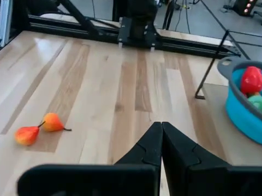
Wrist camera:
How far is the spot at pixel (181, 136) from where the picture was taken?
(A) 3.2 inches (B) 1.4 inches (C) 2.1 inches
(A)

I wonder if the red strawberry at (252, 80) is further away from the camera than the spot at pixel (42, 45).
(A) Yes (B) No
(B)

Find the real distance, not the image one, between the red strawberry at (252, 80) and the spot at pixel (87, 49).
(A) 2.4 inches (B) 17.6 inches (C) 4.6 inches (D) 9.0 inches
(B)

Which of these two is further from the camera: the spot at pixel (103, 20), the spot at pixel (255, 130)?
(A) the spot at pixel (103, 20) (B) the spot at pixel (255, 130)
(A)

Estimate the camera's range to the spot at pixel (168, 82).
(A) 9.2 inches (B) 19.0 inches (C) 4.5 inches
(B)

